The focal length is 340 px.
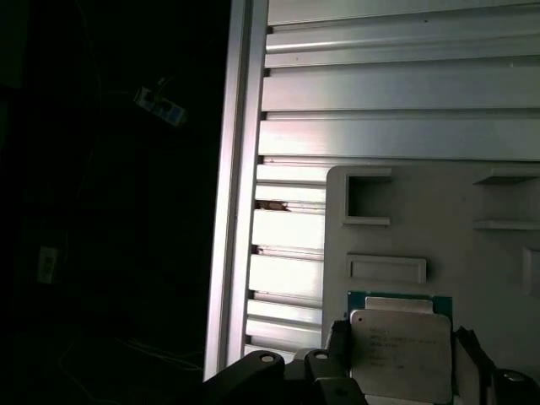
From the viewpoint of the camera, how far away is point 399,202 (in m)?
0.244

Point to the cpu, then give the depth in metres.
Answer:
[396, 337], 0.159 metres

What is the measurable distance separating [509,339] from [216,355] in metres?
0.210

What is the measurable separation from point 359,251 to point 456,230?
0.068 metres

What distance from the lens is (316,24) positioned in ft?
0.898

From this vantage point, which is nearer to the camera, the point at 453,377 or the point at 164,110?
the point at 453,377

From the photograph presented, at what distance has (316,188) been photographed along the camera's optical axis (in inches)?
10.47

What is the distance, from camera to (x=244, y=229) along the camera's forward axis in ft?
0.889

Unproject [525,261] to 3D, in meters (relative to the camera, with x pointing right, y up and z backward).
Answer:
(0.173, -0.035, -0.223)

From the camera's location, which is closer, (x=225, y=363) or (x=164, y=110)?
(x=225, y=363)

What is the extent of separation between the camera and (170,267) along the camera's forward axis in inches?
50.22

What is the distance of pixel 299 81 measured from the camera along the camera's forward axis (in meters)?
0.274

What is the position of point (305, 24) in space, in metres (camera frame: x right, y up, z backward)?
(0.031, 0.153, -0.276)

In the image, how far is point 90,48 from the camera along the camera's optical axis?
4.717ft

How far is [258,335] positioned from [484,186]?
0.652ft

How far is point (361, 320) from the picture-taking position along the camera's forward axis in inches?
6.57

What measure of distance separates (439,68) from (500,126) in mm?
62
